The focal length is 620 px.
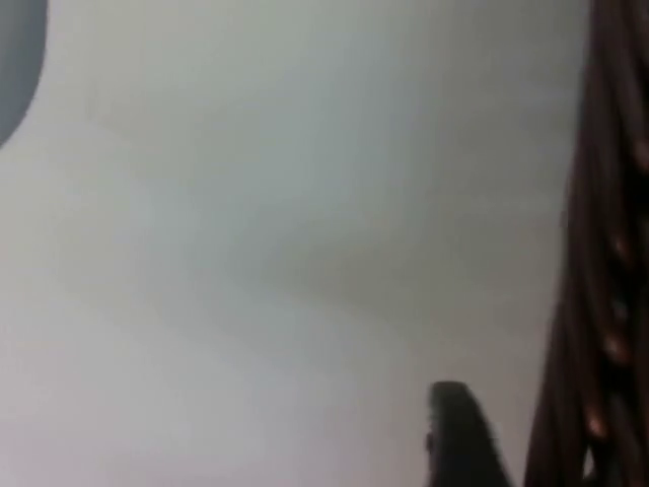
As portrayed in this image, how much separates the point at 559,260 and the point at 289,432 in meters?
0.089

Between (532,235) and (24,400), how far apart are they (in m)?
0.171

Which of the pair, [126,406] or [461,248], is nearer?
[461,248]

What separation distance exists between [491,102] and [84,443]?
0.163m

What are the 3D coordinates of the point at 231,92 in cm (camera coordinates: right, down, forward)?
(-2.7, -4.5, 17.5)

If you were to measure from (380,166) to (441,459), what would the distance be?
7.8cm

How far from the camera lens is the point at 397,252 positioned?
0.165 metres

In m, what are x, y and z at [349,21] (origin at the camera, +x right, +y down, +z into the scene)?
(0.005, -0.061, 0.163)

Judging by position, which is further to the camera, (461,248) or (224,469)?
(224,469)

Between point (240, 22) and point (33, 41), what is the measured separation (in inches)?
3.07

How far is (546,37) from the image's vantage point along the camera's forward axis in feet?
0.487

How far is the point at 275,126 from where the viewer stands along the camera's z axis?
172 mm

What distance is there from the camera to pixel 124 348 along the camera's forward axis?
0.196 metres

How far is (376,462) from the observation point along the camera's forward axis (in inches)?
6.79

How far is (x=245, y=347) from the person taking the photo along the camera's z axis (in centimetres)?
18.2

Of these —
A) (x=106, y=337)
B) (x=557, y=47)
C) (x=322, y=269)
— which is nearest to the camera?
(x=557, y=47)

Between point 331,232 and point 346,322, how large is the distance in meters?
0.025

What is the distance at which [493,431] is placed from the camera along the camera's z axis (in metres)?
0.161

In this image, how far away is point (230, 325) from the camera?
0.600 feet

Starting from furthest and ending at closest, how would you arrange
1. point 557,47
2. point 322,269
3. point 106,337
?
1. point 106,337
2. point 322,269
3. point 557,47

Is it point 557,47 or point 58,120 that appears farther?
point 58,120

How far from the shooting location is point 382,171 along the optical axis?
0.538 feet

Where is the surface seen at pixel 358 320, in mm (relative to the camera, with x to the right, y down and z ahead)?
(8, 18, 170)
